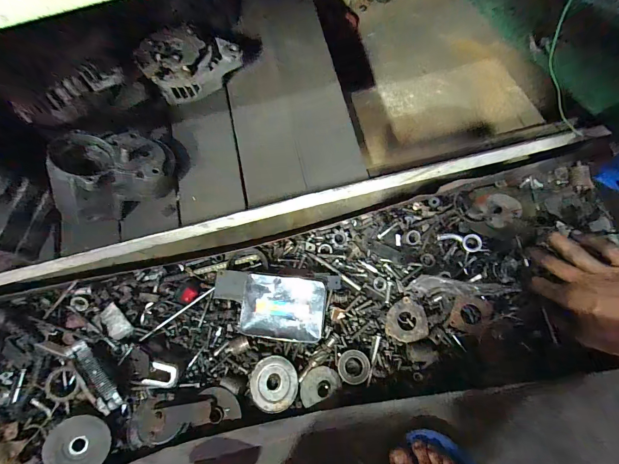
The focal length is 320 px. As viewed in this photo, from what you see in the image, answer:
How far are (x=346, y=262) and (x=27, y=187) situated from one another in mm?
460

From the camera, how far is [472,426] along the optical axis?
0.447 metres

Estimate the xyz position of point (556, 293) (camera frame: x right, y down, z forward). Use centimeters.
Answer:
(30.2, 7.5, 38.5)

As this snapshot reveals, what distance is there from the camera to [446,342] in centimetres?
47.0

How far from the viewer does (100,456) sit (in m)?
0.450

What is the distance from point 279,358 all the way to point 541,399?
375 mm

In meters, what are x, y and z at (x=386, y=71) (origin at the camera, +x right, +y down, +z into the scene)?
(0.159, -0.332, 0.652)

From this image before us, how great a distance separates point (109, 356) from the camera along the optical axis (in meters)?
0.482

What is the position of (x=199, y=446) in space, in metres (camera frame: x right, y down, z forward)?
(-0.158, 0.308, 0.452)

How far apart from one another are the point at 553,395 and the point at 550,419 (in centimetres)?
3.3

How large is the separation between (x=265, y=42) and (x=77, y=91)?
292 mm

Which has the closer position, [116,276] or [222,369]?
[222,369]

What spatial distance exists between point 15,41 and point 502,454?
0.796 metres

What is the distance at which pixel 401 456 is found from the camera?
0.426m

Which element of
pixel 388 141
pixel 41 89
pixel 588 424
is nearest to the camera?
pixel 41 89

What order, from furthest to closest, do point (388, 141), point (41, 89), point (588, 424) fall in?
point (388, 141), point (588, 424), point (41, 89)

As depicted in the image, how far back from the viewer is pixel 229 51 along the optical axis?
1.552 feet

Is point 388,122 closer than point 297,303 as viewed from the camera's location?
No

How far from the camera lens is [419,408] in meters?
0.454

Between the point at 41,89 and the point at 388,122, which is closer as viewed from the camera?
the point at 41,89

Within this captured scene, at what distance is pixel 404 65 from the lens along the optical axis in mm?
655

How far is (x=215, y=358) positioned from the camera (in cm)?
48.8

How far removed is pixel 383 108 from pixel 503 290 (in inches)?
15.50
